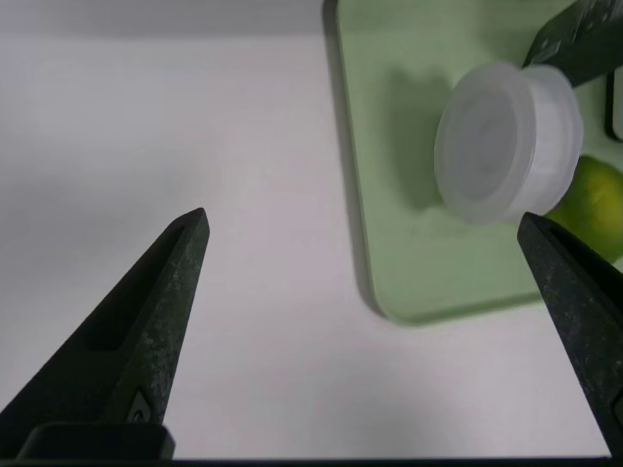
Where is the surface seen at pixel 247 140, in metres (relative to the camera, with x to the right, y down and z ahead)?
(-0.044, -0.065, 0.296)

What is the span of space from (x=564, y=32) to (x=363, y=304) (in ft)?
0.841

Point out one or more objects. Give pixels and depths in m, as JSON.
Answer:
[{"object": "white round container", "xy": [498, 142], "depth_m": 0.253}]

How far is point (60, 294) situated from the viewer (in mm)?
264

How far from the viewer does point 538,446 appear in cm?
32.7

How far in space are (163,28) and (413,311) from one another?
26.8 centimetres

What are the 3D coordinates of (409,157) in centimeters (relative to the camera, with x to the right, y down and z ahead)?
(7.6, -5.8, 32.0)

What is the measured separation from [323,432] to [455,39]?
1.052 ft

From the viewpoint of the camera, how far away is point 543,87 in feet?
0.770

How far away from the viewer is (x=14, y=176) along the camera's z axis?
26.4 cm

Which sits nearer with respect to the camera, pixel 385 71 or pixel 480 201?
pixel 480 201

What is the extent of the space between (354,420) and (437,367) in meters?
0.074

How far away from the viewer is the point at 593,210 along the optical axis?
0.290m

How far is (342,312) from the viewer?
0.987 ft

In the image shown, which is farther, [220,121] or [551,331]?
[551,331]

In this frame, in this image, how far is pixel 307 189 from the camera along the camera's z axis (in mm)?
303

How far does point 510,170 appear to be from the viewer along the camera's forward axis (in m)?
0.242

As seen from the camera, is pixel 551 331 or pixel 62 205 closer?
pixel 62 205
